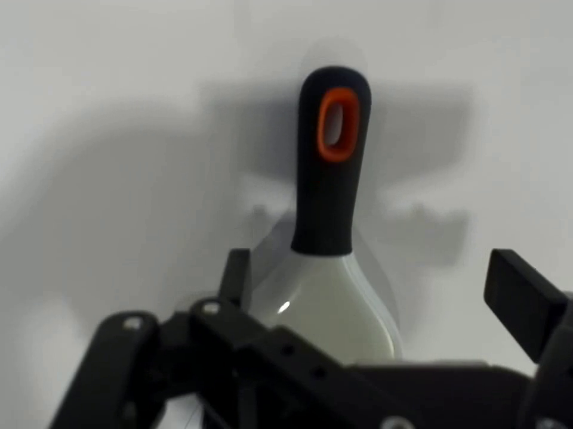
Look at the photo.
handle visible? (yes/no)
yes
